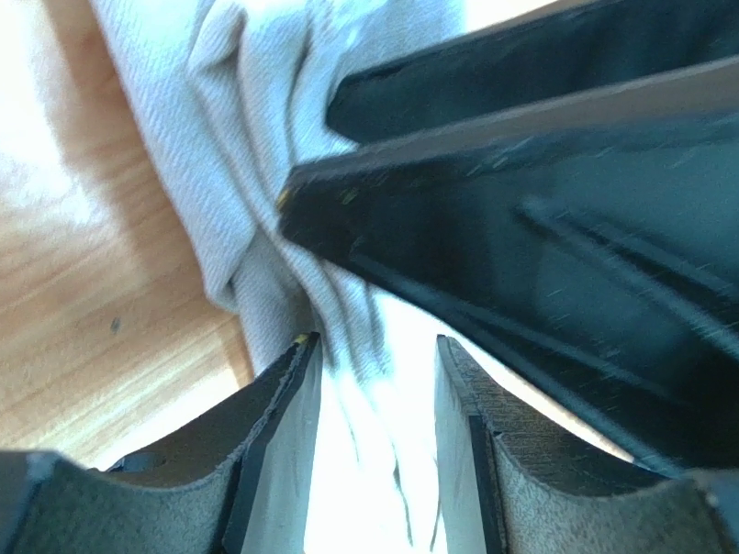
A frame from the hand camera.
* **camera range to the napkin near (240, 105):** 12.4 cm.
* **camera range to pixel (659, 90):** 7.5 cm.
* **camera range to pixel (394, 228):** 9.0 cm.
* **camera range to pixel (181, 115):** 11.9 cm.
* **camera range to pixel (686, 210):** 8.0 cm.
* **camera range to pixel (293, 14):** 12.0 cm.
